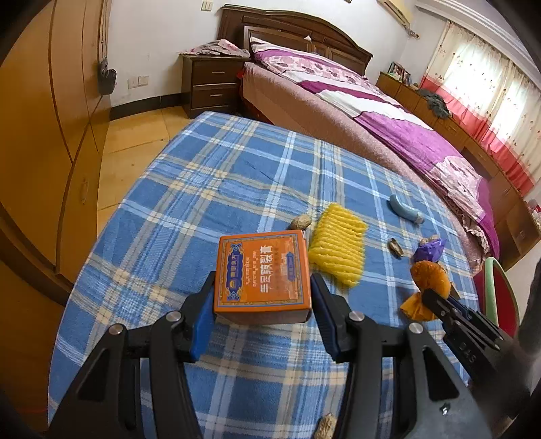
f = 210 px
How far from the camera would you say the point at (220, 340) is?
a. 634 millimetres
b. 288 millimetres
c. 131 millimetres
c
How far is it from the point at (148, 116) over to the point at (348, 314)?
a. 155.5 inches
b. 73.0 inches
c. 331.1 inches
b
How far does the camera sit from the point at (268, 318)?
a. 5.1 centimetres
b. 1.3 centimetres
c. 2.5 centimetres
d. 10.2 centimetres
d
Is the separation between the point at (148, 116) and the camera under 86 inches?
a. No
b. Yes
b
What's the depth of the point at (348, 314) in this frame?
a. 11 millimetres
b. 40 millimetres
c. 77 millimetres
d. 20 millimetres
c
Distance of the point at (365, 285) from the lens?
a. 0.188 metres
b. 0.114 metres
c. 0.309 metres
a
